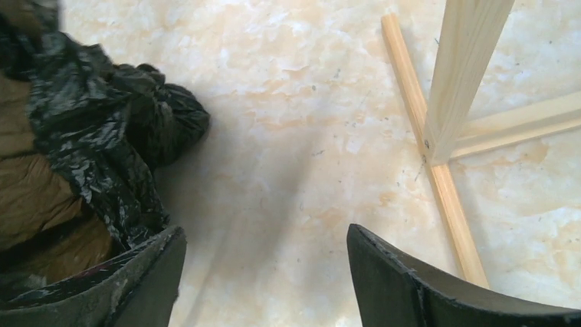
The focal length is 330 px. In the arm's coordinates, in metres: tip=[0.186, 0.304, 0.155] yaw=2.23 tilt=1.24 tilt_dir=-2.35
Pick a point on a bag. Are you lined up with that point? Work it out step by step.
Bag: at (64, 153)
Spot straight below the gripper: (327, 267)
Gap right in the image: about -0.090 m
Gap up in the image: about 0.037 m
Image right, in the arm's axes = (cos(yaw), sin(yaw)) = (cos(2.23), sin(2.23)) = (-0.612, 0.790)
Image up, in the arm's axes = (-sin(yaw), cos(yaw)) = (-0.790, -0.612)
Move = gap right * image right + gap up * image up = -0.090 * (-0.612, 0.790) + 0.037 * (-0.790, -0.612) = (0.026, -0.094) m
New position = tip + move = (0.186, 0.304) + (0.026, -0.094) = (0.212, 0.210) m
Length of the move = sqrt(0.026^2 + (-0.094)^2) = 0.098 m
Lined up (within 0.02 m)? 0.098 >= 0.02, so no
